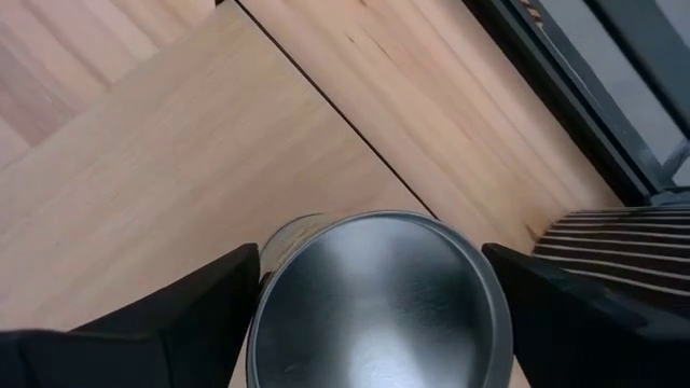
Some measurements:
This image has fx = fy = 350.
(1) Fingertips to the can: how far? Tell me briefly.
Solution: It measures 2.3 centimeters.
